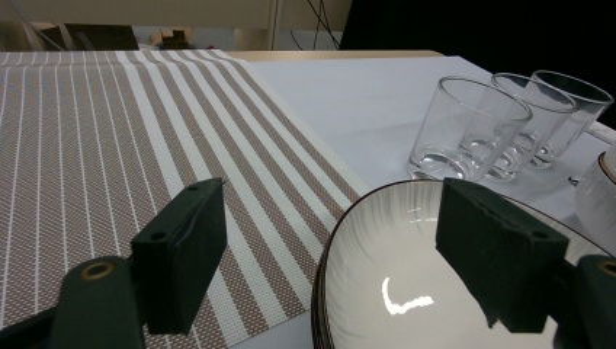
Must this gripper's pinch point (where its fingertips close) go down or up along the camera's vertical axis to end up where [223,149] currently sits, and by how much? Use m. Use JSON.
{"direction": "up", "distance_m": 0.030}

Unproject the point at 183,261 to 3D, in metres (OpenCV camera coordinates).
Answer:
(-0.027, 0.019, 0.069)

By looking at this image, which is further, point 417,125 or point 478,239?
point 417,125

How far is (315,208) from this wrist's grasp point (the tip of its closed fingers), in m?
0.13

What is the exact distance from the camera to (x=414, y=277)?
0.19 metres

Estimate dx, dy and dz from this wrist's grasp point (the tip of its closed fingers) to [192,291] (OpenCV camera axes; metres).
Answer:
(-0.036, 0.020, -0.040)

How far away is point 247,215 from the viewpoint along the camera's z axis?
223 mm

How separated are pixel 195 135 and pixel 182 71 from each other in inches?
5.21

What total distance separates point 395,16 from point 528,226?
1662mm

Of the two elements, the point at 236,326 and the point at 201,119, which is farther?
the point at 201,119

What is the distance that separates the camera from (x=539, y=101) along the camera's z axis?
1.017 feet

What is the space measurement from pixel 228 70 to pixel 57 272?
0.29 metres

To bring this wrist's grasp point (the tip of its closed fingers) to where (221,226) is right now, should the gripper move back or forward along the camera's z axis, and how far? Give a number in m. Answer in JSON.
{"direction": "back", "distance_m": 0.021}

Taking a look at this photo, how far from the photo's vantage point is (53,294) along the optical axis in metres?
0.16

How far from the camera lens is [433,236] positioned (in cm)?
21.4

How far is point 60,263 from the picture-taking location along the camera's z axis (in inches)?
6.83

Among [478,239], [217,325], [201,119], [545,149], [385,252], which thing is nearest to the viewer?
[478,239]

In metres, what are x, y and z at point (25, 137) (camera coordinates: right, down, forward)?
(-0.221, -0.029, 0.245)

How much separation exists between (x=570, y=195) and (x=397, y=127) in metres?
0.19

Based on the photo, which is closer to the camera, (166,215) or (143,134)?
(166,215)

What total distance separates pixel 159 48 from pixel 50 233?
6.767 ft

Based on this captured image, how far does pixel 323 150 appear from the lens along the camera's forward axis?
0.991 ft

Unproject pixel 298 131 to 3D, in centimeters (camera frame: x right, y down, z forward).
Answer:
(-0.9, -4.4, 32.0)

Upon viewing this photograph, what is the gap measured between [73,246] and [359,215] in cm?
16.9

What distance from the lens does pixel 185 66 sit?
385mm

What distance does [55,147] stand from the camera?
9.54 inches

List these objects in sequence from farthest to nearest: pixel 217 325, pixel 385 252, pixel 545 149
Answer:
pixel 545 149 → pixel 385 252 → pixel 217 325
